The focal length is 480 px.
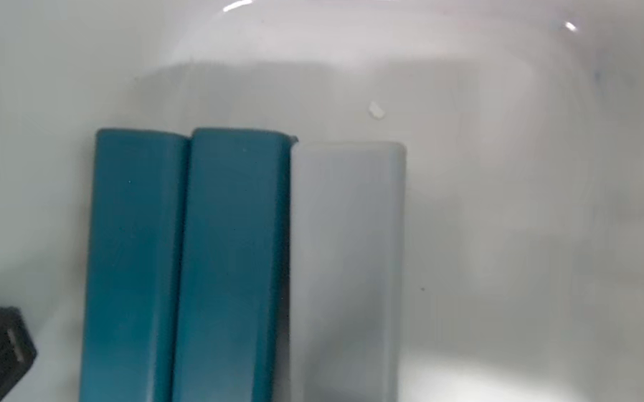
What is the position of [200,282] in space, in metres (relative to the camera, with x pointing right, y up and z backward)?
(-0.031, -0.020, -0.121)

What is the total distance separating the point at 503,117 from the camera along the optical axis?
0.139 metres

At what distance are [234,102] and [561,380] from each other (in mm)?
122

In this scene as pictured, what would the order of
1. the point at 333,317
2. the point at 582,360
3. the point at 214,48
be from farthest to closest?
the point at 214,48, the point at 582,360, the point at 333,317

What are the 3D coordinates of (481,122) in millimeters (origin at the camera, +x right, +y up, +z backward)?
(45, 20, -140)

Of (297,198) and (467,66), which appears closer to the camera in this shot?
(297,198)

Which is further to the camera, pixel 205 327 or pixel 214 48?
pixel 214 48

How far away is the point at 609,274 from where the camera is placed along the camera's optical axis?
0.131 metres

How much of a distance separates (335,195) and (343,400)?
0.044m

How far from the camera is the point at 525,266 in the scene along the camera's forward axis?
0.136 m

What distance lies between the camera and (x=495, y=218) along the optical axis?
0.138 m

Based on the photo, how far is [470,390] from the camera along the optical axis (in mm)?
137

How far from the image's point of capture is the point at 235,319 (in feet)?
0.388

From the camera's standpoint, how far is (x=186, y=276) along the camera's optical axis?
121mm

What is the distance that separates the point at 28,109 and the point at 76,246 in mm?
36

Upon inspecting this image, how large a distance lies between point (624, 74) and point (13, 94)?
0.154m

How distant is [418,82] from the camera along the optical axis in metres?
0.144

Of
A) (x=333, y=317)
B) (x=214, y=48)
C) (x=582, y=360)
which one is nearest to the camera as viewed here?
(x=333, y=317)

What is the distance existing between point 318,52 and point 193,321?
8.2cm

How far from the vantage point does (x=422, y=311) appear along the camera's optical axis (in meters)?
0.141

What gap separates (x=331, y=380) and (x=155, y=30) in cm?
10.9

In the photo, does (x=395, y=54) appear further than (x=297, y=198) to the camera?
Yes

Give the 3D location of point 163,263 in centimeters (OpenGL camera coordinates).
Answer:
(-4.1, -1.5, -12.3)
